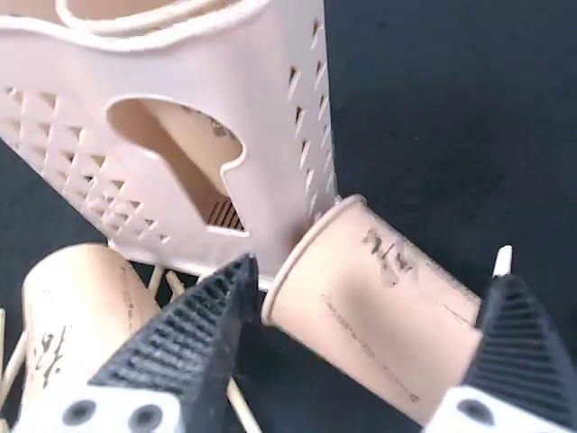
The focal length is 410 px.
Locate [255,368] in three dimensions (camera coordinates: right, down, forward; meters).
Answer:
(-0.015, 0.083, 0.217)

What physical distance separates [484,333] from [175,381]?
0.225 ft

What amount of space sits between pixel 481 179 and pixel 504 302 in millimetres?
154

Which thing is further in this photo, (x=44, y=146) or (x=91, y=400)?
(x=44, y=146)

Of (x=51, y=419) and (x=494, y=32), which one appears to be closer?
(x=51, y=419)

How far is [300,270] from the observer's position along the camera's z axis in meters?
0.14

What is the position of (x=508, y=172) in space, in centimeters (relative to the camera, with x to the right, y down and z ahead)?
(12.9, -2.2, 23.6)

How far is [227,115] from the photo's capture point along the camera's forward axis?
0.377 feet

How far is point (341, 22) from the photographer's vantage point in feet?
1.07

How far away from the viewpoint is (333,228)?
0.14 m

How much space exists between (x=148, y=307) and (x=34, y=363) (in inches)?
1.96

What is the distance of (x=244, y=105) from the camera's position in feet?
0.37

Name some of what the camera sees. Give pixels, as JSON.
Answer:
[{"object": "basket", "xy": [181, 90]}]

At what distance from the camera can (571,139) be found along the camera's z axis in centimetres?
23.7

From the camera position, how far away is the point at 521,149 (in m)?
0.24

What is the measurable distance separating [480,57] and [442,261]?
15.1 centimetres

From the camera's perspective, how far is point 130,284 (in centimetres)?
20.1

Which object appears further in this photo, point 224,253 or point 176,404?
point 224,253
